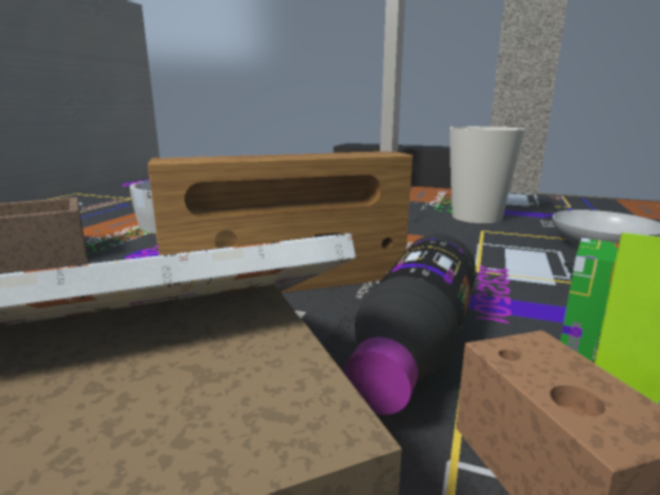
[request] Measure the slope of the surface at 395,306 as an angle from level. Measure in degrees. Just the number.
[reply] 25
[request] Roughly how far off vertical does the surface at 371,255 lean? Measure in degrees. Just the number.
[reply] 0
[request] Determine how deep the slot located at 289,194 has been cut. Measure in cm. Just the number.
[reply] 3
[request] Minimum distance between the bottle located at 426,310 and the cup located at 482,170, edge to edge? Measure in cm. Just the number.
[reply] 25
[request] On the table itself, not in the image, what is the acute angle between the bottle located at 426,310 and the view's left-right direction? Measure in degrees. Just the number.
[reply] 67
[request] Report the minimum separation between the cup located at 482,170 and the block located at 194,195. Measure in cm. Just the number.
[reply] 18
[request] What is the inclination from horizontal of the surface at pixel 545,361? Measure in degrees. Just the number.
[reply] 0
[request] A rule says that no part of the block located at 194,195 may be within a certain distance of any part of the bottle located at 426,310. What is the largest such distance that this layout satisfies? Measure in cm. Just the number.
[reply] 3
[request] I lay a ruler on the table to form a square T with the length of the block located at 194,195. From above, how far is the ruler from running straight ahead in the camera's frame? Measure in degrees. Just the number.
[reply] 17
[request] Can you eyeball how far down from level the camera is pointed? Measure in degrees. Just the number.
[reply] 18
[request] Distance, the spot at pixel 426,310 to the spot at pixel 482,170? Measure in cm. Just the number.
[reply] 36
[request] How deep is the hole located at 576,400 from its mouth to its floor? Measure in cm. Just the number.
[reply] 1
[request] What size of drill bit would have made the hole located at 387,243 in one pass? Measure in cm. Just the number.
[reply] 1
